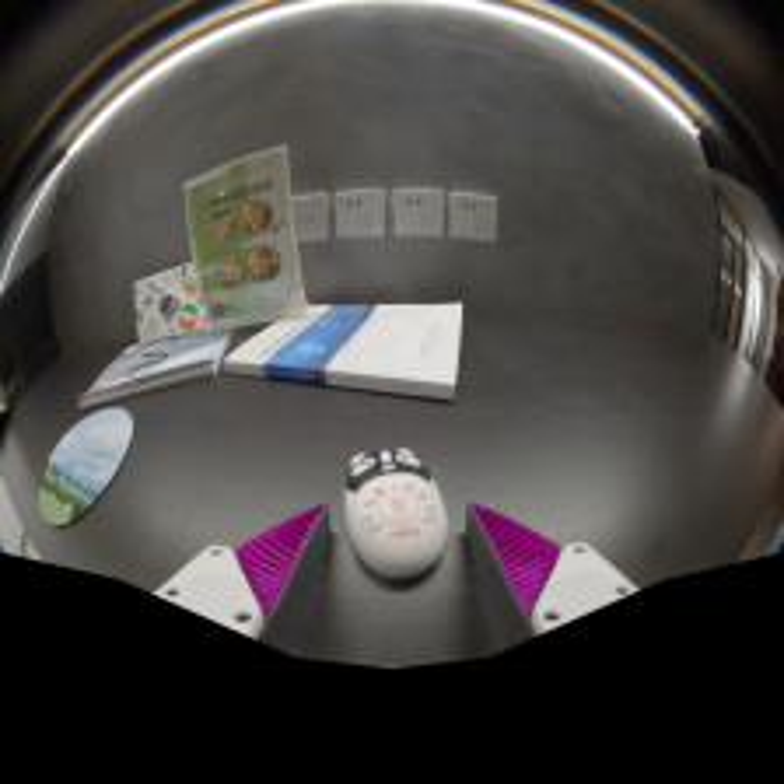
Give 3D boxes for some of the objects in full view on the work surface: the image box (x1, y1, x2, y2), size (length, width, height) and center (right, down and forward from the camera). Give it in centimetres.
- white computer mouse: [346, 448, 448, 578]; [9.2, 5.9, 3.4]; [0.1, 7.5, 18.5] cm

